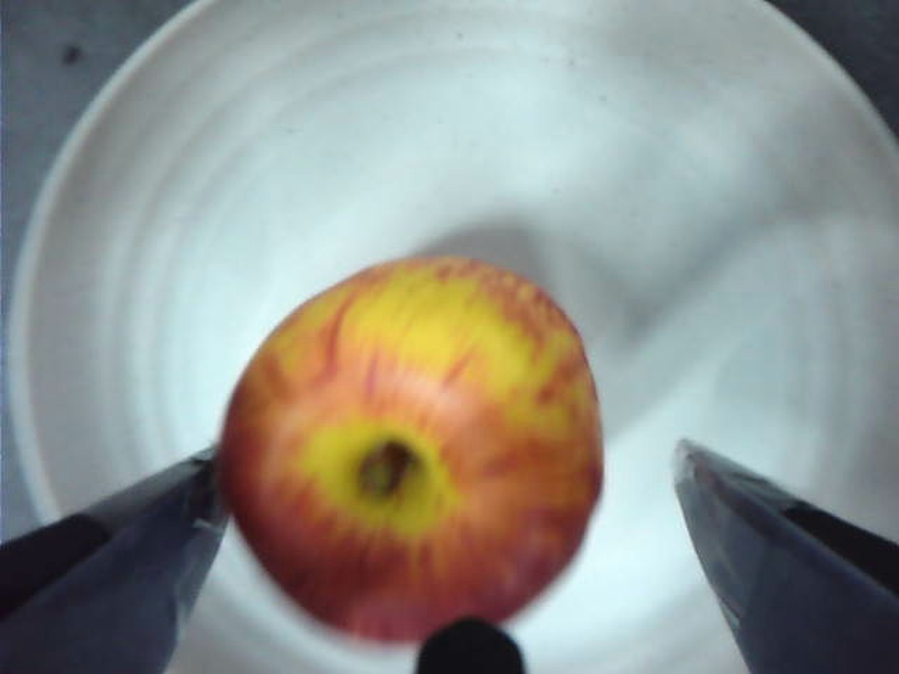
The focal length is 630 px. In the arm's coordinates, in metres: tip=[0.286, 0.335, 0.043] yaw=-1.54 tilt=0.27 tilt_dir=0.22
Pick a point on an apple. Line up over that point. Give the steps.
Apple: pixel (412, 528)
Where the gripper would land: (460, 457)
Offset right in the picture ≈ -0.006 m
Offset up in the picture ≈ 0.000 m
Picture right, in the arm's axes = (cos(yaw), sin(yaw)) = (cos(-1.54), sin(-1.54)) = (0.031, -1.000)
Picture up, in the arm's axes = (-sin(yaw), cos(yaw)) = (1.000, 0.031)
Move = offset right · picture right + offset up · picture up = -0.006 · (0.031, -1.000) + 0.000 · (1.000, 0.031) = (0.000, 0.006) m
Target = tip + move = (0.286, 0.335) + (0.000, 0.006) = (0.286, 0.341) m
Distance to move = √(0.000² + 0.006²) = 0.006 m
Already lined up (within 0.02 m)? 0.006 < 0.02, so yes
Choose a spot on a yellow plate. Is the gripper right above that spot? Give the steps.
Yellow plate: pixel (125, 225)
Where the gripper would land: (460, 457)
Offset right in the picture ≈ -0.076 m
Offset up in the picture ≈ 0.048 m
Picture right, in the arm's axes = (cos(yaw), sin(yaw)) = (cos(-1.54), sin(-1.54)) = (0.031, -1.000)
Picture up, in the arm's axes = (-sin(yaw), cos(yaw)) = (1.000, 0.031)
Move = offset right · picture right + offset up · picture up = -0.076 · (0.031, -1.000) + 0.048 · (1.000, 0.031) = (0.046, 0.077) m
Target = tip + move = (0.286, 0.335) + (0.046, 0.077) = (0.332, 0.412) m
Distance to move = √(0.046² + 0.077²) = 0.090 m
Lined up (within 0.02 m)? 0.090 ≥ 0.02, so no
